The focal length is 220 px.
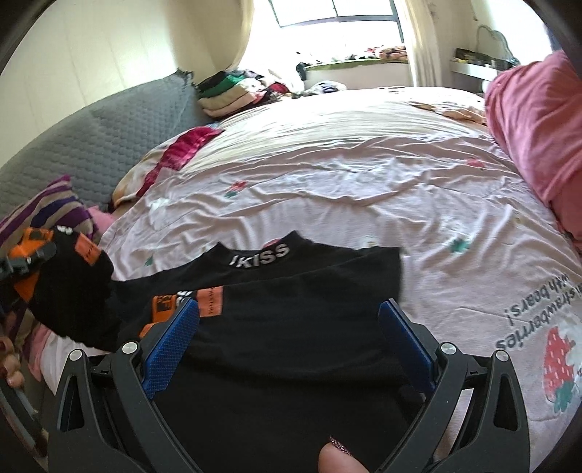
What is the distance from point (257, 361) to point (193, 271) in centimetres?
20.1

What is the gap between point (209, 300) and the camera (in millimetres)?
297

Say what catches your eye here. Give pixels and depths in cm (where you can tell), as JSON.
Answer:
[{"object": "black sweater", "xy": [291, 328], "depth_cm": 23.9}, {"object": "glittery nail", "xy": [339, 447]}]

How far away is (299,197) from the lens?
0.44 m

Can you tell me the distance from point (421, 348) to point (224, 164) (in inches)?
27.10

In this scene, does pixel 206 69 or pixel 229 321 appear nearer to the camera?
pixel 229 321

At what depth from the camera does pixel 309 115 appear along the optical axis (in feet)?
3.06

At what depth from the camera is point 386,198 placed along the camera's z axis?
1.192ft

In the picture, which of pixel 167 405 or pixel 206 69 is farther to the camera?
pixel 206 69

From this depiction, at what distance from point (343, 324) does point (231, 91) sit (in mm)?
1920

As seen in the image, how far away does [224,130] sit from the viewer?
116.2 centimetres

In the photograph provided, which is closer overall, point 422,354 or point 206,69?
point 422,354

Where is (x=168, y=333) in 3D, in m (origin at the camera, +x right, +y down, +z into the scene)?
(-0.051, 0.040, 0.079)

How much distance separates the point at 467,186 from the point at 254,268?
1.391ft

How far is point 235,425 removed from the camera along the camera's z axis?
0.526 feet

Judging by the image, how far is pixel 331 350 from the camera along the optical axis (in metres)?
0.20

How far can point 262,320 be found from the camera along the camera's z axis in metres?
0.25

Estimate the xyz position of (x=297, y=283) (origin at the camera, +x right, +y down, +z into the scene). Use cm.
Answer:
(1.1, 5.6, 28.0)
